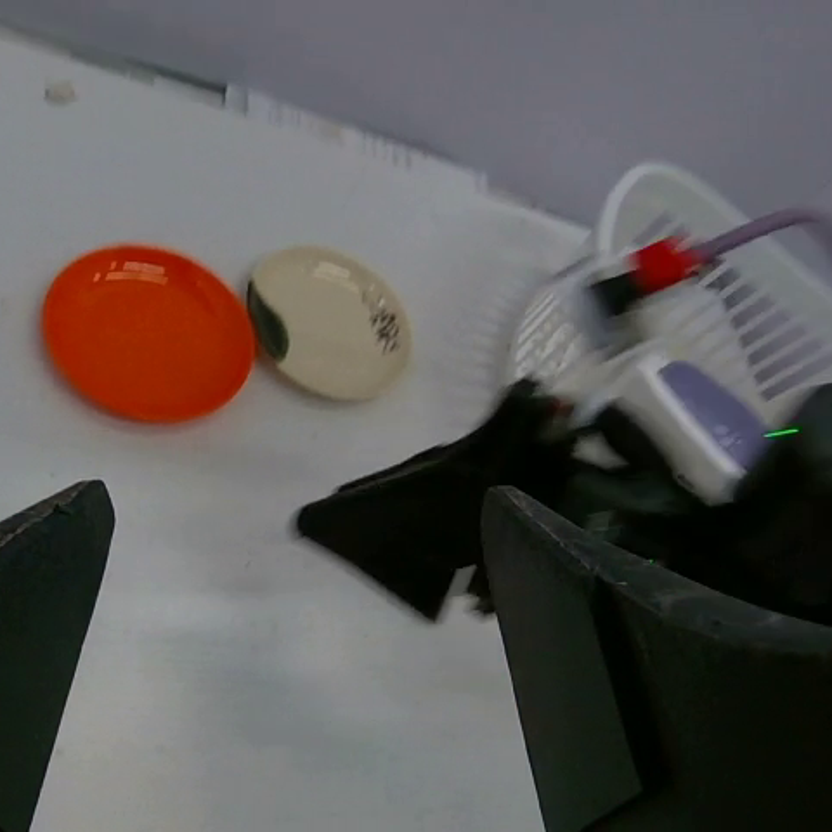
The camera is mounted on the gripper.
the beige plate at (328, 319) how wide
~14.5 centimetres

Range to the beige plate at (328, 319)?
~55.8 centimetres

